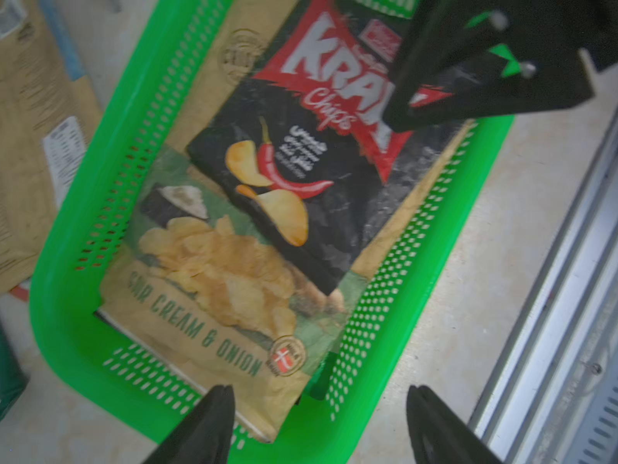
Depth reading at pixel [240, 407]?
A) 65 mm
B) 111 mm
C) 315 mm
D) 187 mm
D
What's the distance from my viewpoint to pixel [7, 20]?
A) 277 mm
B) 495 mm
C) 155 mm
A
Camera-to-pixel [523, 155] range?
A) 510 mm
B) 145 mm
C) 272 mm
C
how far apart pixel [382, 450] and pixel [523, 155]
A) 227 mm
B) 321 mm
B
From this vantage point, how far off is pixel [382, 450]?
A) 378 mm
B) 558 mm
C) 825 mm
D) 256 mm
D
